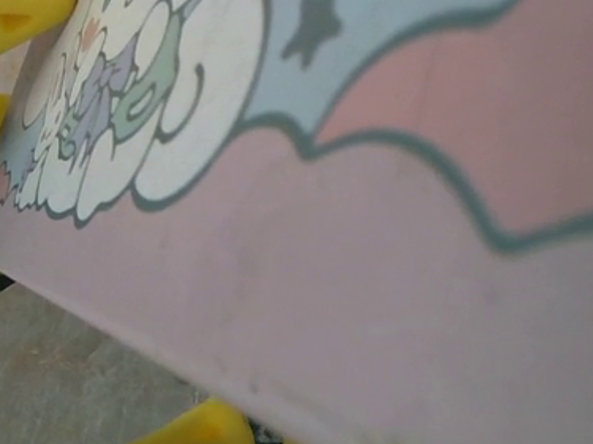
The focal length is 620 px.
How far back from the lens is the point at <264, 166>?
3.6 cm.
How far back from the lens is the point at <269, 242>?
3.3 cm.
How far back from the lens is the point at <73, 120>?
8.2 cm.
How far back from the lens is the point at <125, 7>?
7.9 cm.
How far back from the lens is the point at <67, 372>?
28.3 cm.
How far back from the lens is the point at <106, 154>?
6.4 cm.
